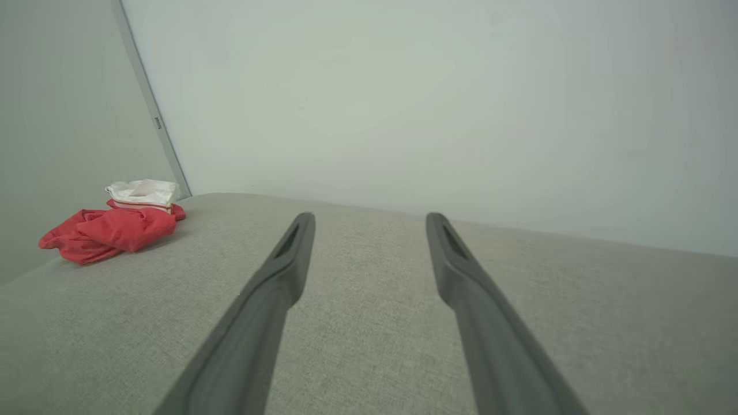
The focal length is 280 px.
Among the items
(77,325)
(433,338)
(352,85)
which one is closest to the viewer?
(433,338)

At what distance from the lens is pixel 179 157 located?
1.00m

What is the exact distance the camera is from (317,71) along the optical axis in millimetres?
630

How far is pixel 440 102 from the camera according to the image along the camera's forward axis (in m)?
0.55

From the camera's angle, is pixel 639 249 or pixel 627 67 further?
pixel 627 67

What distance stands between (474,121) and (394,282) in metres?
0.38

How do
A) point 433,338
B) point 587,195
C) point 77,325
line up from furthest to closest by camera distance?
point 587,195 → point 77,325 → point 433,338

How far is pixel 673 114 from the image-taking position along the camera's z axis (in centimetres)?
40.7

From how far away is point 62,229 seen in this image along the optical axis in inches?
17.01

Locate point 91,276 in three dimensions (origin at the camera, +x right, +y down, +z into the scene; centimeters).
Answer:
(-38.6, 10.2, 37.6)

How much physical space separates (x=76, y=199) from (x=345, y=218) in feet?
2.74

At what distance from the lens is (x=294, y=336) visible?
252 millimetres

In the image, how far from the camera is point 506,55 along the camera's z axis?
46.9 centimetres

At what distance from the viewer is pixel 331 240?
39.4cm

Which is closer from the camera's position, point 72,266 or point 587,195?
point 72,266

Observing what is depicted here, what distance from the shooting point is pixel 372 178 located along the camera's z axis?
0.69 m

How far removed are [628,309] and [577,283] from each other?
1.81 inches

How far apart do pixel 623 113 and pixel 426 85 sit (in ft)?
1.08

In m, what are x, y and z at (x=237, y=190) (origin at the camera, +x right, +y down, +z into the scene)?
(-0.429, -0.047, 0.927)

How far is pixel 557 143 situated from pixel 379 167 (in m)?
0.36

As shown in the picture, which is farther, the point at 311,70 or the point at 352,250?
the point at 311,70

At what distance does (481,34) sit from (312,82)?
0.37 m

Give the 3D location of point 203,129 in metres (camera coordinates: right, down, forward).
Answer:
(-0.514, -0.236, 0.874)
